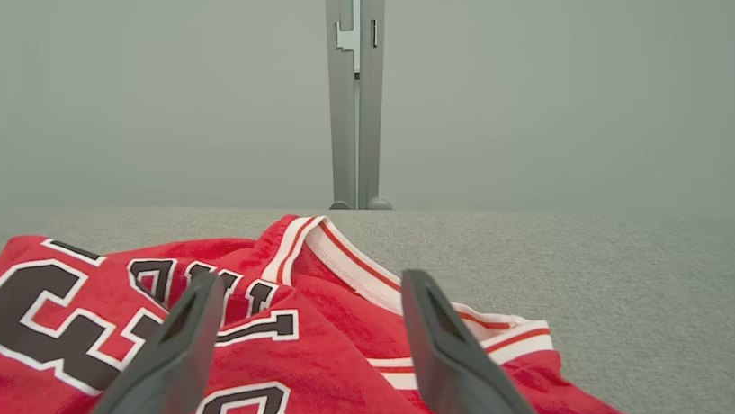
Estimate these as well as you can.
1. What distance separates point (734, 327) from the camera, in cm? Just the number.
28.7
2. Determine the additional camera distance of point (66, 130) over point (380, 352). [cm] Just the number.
48.0
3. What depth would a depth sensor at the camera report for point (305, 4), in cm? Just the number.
62.1
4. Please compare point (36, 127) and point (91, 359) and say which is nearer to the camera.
point (91, 359)
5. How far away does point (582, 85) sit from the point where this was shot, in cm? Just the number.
65.7
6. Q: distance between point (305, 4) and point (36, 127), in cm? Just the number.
51.6
